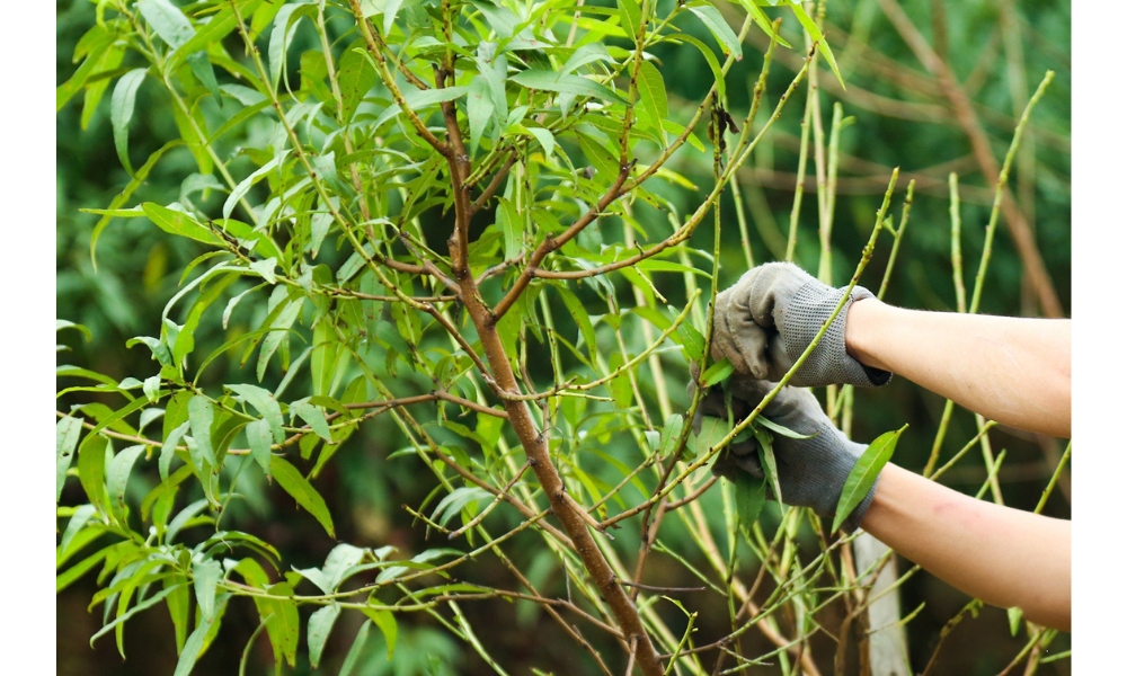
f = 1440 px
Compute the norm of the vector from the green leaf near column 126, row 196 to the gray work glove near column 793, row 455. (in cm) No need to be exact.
54
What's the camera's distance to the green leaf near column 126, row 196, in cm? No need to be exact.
105
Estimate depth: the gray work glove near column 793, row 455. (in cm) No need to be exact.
112
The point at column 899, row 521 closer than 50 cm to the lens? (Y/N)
N
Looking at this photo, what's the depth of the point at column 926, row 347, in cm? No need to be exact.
98
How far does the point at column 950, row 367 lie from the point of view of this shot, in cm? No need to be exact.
98
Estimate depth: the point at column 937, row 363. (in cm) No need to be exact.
98
